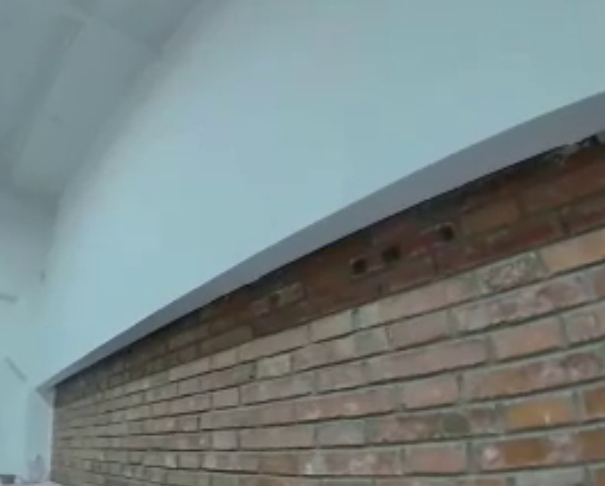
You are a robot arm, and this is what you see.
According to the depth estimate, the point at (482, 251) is 67 cm from the camera.
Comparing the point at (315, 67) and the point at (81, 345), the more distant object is the point at (81, 345).
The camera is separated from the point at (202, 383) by 97 cm.
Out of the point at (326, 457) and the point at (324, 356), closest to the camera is the point at (326, 457).
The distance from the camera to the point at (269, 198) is 87 cm.
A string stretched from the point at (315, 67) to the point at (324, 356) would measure 74 cm.
